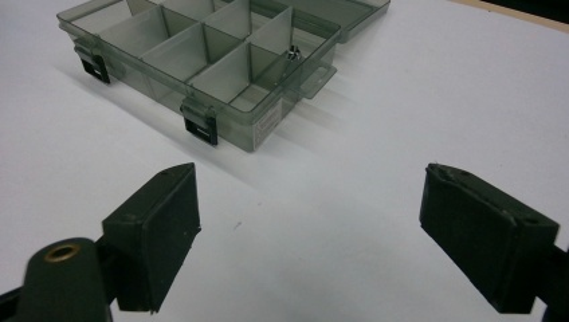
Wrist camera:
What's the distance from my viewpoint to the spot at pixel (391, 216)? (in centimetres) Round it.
18 centimetres

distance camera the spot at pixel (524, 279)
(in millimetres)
66 millimetres

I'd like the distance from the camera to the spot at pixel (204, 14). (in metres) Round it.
0.30 metres

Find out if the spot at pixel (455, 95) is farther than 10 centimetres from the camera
yes

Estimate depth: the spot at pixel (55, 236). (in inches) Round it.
7 inches

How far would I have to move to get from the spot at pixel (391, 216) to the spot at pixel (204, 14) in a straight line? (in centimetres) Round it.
26 centimetres

